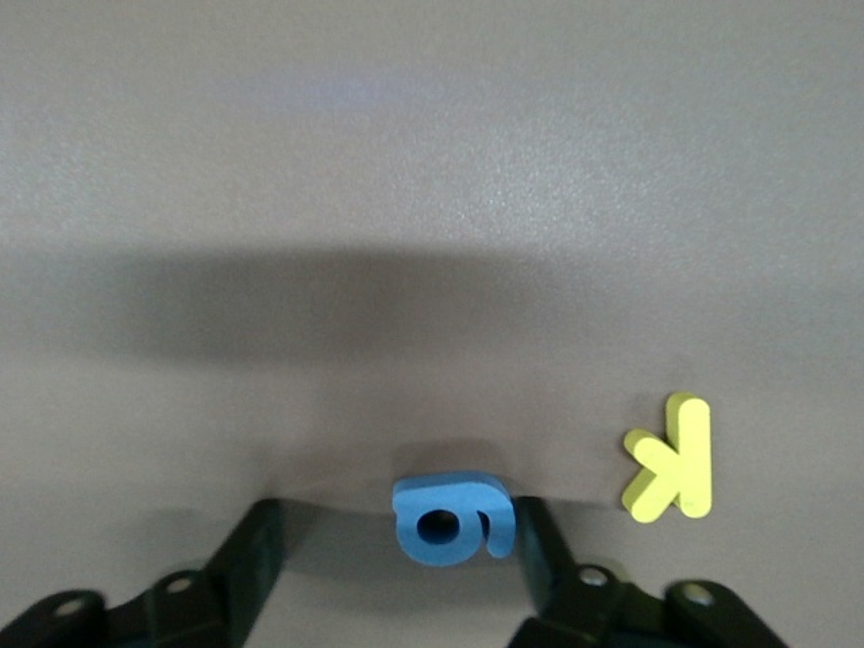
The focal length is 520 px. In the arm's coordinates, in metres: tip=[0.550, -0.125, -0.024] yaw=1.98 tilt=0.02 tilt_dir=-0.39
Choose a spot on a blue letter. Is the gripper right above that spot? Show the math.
Blue letter: pixel (452, 516)
Spot straight below the gripper: (400, 516)
Gap right in the picture ≈ 0.016 m
Gap up in the picture ≈ 0.011 m
Picture right, in the arm's axes = (cos(yaw), sin(yaw)) = (cos(1.98), sin(1.98)) = (-0.398, 0.917)
Picture up, in the arm's axes = (-sin(yaw), cos(yaw)) = (-0.917, -0.398)
Move = gap right · picture right + gap up · picture up = 0.016 · (-0.398, 0.917) + 0.011 · (-0.917, -0.398) = (-0.016, 0.010) m
Target = tip + move = (0.550, -0.125) + (-0.016, 0.010) = (0.534, -0.115) m
Distance to move = √((-0.016)² + 0.010²) = 0.019 m
Lined up (within 0.02 m)? 0.019 < 0.02, so yes
